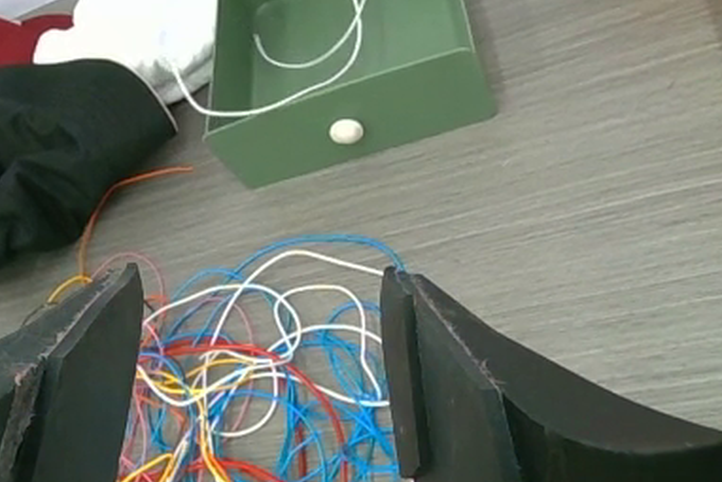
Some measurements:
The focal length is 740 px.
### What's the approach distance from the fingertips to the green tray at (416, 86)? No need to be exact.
about 26 cm

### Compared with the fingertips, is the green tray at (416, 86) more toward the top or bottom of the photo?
top

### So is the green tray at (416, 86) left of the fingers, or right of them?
right

